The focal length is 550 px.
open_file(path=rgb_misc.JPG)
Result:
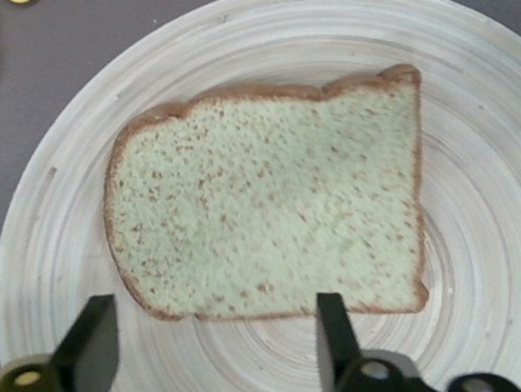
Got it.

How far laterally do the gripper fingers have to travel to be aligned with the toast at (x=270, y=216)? right: 0.020 meters
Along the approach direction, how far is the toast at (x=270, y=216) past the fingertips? ~0.094 meters
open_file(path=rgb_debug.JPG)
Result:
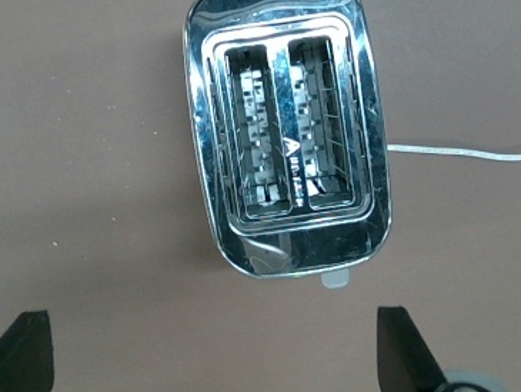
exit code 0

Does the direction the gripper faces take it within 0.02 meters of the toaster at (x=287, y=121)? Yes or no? no
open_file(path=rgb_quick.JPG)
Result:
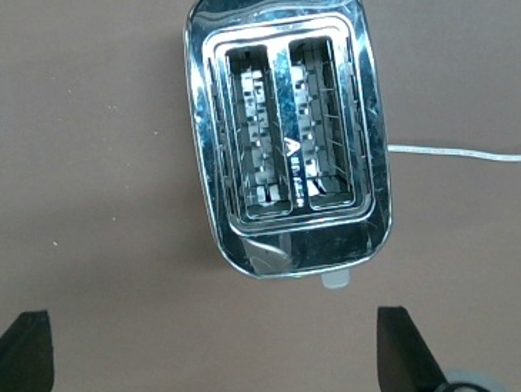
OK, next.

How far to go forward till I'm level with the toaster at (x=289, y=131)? ~0.288 meters
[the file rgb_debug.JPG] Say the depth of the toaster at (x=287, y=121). ~0.446 meters
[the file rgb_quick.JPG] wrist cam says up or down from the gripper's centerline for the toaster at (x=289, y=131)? up
